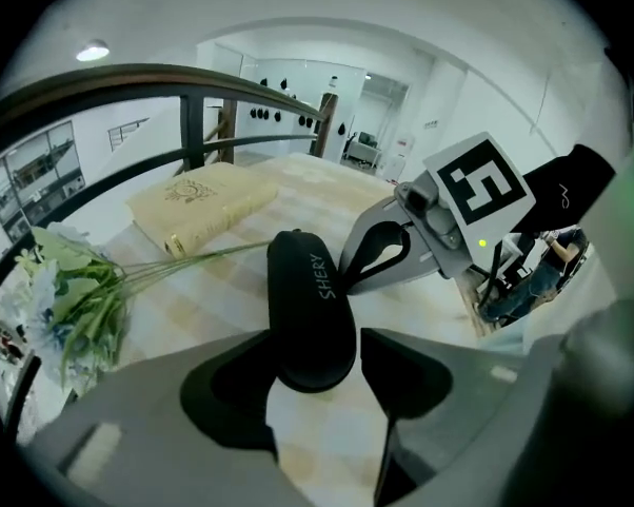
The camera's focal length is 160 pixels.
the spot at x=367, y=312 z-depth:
18 cm
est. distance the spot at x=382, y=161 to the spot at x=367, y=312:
330 cm
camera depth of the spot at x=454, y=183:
9 cm
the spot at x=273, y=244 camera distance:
14 cm
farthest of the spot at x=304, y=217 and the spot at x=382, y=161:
The spot at x=382, y=161
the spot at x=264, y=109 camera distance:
283 cm
